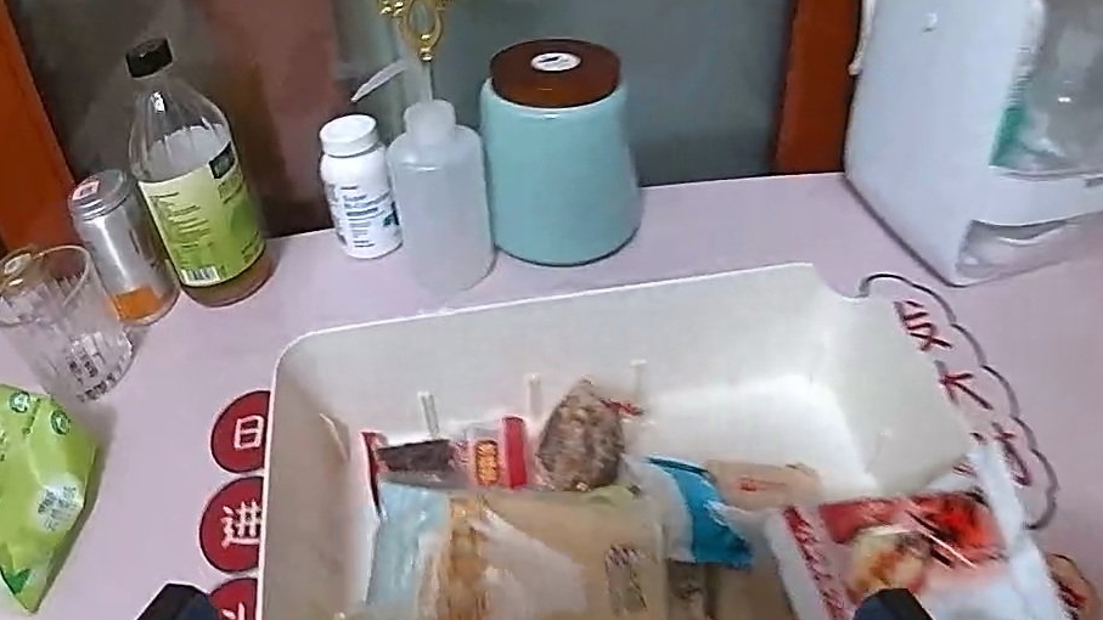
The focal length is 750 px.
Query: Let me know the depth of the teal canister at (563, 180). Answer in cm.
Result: 47.1 centimetres
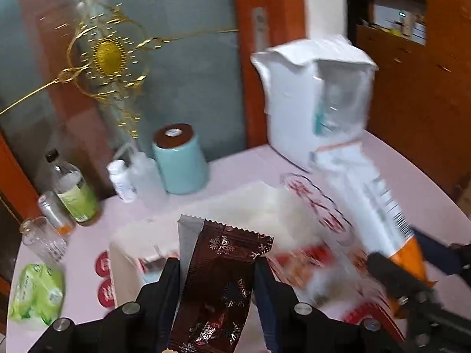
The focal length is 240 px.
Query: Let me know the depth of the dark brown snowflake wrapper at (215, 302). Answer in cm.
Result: 10.6 centimetres
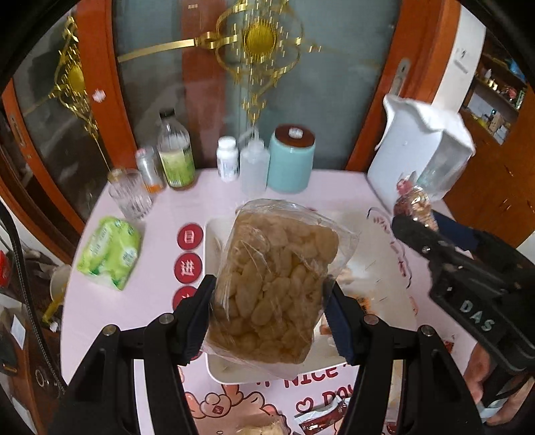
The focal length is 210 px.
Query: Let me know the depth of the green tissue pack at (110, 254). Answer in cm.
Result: 30.5 centimetres
